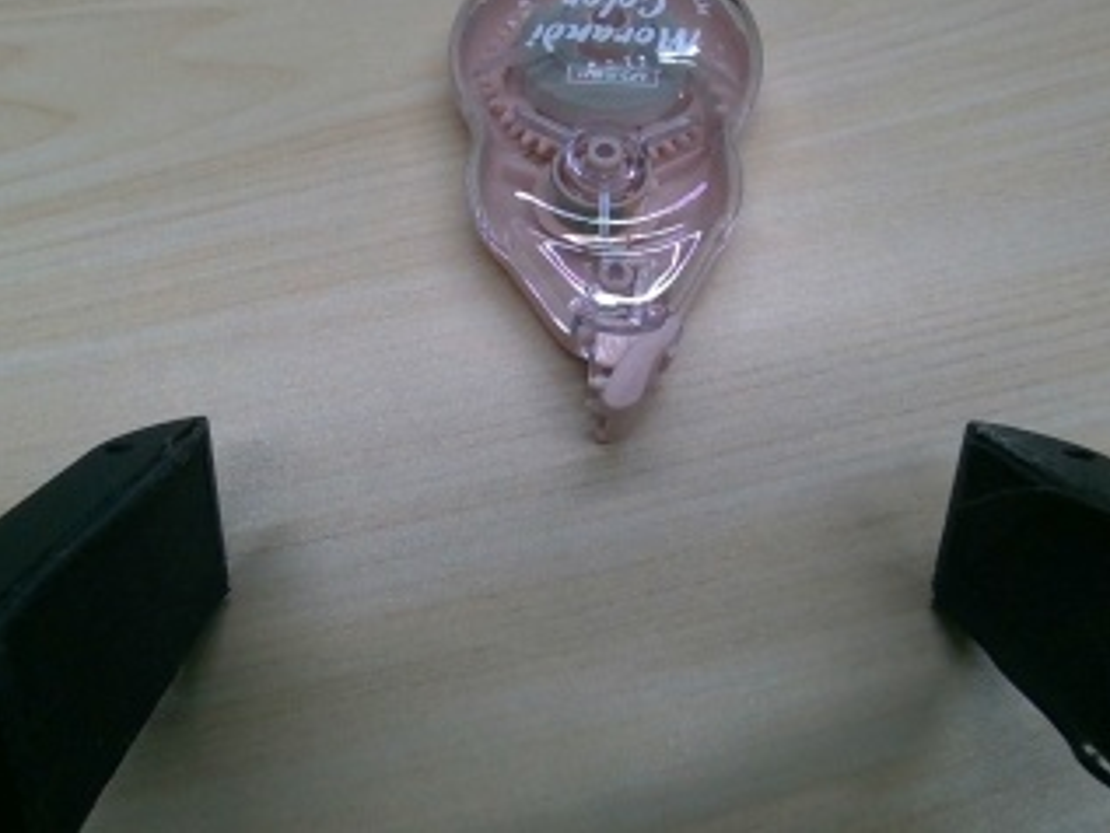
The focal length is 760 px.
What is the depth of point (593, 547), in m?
0.101
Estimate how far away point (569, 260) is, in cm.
10.9
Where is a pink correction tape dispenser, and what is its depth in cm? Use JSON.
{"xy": [607, 78], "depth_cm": 11.9}
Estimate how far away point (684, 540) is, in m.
0.101
